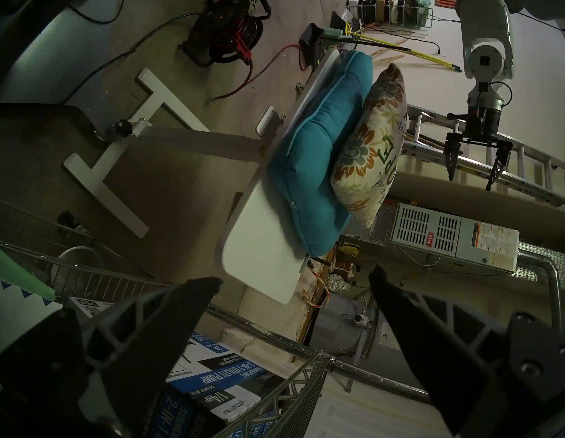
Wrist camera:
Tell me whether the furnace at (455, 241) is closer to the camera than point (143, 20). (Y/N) N
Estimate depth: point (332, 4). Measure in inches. The camera is 88.9 in from point (332, 4).
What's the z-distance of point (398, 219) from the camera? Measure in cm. It's roughly 189.9 cm from the lens.
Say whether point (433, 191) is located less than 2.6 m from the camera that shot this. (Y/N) Y
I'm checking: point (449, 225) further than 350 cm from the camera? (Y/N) N
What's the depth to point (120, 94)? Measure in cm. Looks like 83.4 cm.
